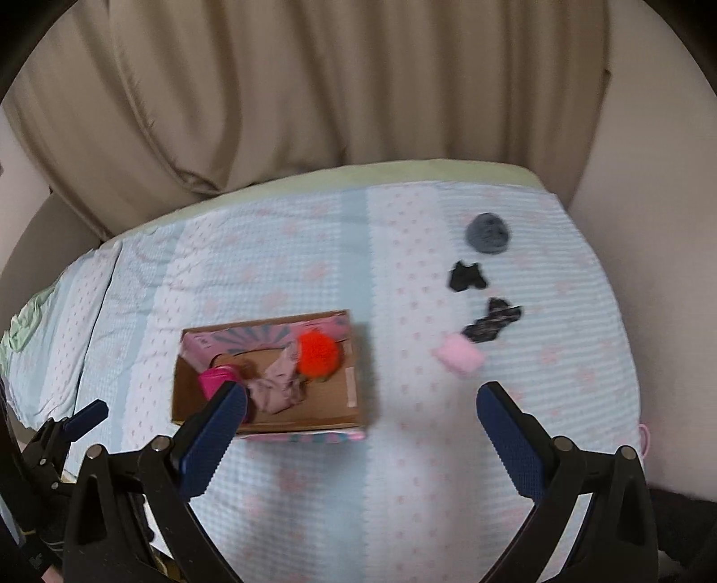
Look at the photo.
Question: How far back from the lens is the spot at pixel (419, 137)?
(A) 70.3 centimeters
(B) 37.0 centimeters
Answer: (A)

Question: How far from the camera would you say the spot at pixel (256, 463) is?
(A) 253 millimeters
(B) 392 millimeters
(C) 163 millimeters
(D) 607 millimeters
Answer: (B)

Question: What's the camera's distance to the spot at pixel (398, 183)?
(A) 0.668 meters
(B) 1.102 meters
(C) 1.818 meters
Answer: (A)

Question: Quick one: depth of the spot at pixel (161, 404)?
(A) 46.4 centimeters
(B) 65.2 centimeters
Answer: (A)

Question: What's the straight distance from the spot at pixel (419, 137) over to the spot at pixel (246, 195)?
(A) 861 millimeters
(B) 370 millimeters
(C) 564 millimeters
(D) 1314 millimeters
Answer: (C)

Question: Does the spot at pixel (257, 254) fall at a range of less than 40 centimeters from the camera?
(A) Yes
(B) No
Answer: (B)

